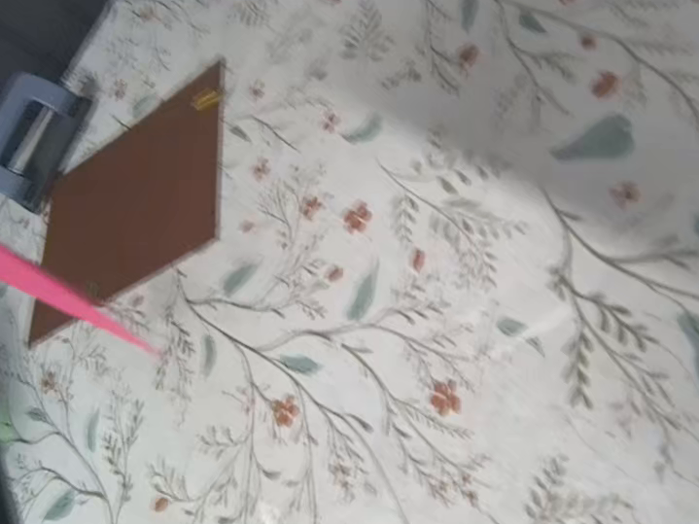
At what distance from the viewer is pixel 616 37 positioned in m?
0.273

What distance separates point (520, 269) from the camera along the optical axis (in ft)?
0.863

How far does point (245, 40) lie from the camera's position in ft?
1.517

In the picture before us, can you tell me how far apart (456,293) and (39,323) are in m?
0.360

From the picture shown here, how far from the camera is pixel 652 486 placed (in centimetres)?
20.6

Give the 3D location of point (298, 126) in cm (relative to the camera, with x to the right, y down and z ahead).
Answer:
(-2.9, -7.5, 38.8)

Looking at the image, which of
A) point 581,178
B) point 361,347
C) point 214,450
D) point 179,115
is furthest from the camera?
point 179,115

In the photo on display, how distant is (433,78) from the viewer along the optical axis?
33.3cm

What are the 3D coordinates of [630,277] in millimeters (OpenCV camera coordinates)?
(102, 5, 233)

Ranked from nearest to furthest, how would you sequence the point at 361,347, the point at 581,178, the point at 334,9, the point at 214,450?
the point at 581,178, the point at 361,347, the point at 214,450, the point at 334,9

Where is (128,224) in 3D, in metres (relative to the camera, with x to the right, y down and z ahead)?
(-0.156, -0.025, 0.471)

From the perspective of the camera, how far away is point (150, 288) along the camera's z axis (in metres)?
0.425

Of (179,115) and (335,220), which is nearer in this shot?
(335,220)

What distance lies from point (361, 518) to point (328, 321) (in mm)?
88

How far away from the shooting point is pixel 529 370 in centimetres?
24.5

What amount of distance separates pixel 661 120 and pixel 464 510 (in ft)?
0.516

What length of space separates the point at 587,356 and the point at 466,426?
0.174 ft

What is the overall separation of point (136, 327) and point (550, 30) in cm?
29.2

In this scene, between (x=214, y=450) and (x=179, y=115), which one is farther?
(x=179, y=115)

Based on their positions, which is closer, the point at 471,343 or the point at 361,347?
the point at 471,343

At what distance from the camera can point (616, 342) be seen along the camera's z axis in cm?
22.8

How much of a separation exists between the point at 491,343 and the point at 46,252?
41.3cm

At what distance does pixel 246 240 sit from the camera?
38.1cm
